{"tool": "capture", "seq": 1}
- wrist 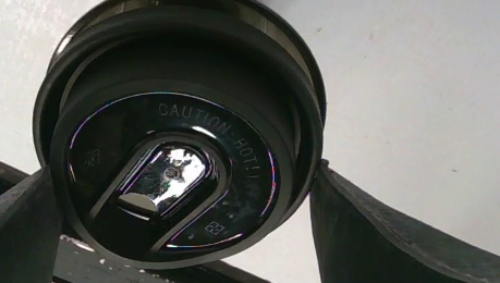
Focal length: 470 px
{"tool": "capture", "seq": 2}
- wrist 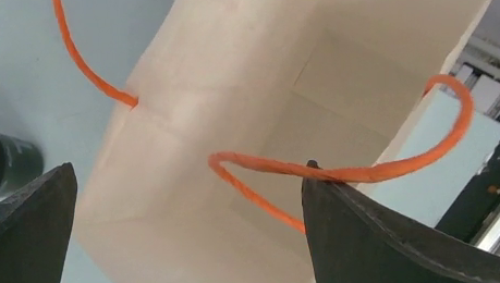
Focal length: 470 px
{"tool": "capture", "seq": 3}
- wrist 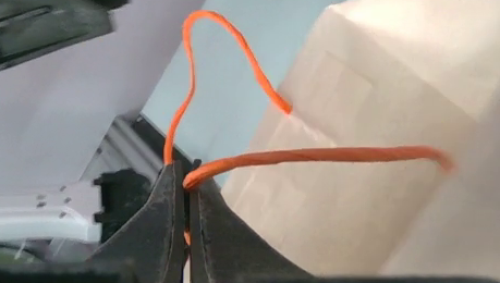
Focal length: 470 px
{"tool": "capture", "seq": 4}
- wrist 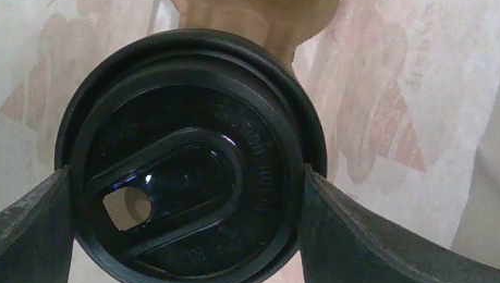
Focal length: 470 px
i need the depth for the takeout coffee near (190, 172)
approx. 144 millimetres
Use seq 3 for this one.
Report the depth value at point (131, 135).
approx. 817 millimetres
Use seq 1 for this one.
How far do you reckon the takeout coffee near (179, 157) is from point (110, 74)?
approx. 30 millimetres
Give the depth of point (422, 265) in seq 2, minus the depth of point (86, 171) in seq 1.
-50 millimetres
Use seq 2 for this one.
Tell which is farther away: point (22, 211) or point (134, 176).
point (134, 176)
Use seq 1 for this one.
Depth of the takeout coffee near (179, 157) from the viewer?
approx. 129 millimetres
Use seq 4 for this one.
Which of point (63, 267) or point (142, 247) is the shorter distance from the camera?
point (63, 267)
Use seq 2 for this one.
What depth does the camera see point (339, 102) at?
approx. 473 millimetres
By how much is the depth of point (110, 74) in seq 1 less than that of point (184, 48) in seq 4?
27 millimetres
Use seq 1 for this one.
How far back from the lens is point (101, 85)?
approx. 115 millimetres
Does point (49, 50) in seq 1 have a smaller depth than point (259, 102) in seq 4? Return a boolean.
false
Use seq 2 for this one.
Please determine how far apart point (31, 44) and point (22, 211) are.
approx. 543 millimetres
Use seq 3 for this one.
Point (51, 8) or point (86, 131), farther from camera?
point (86, 131)
